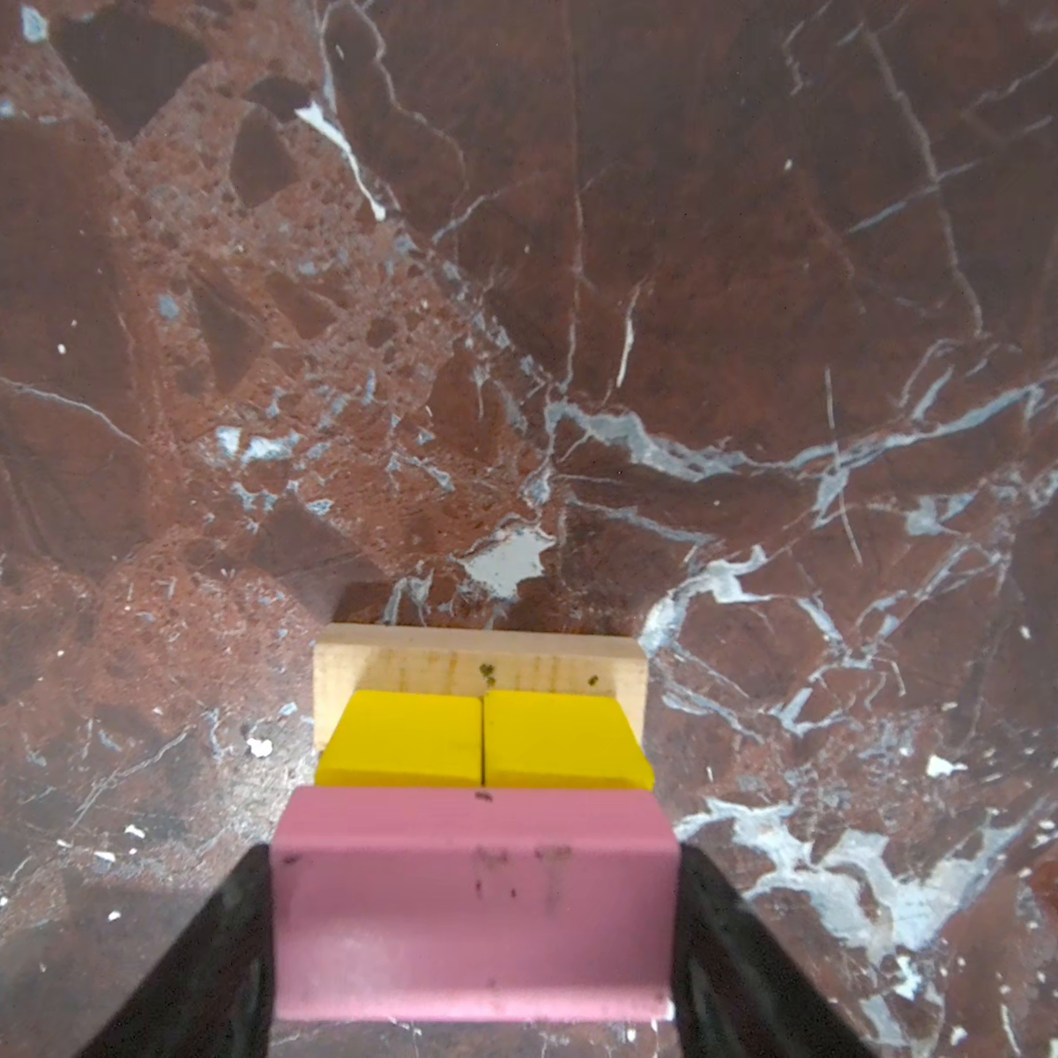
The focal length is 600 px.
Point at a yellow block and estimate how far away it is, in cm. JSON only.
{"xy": [555, 740], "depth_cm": 11.7}
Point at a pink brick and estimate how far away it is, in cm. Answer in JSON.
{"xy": [462, 905], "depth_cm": 8.9}
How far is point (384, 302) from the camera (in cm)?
13.5
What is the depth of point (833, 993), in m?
0.162
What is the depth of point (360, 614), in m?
0.147
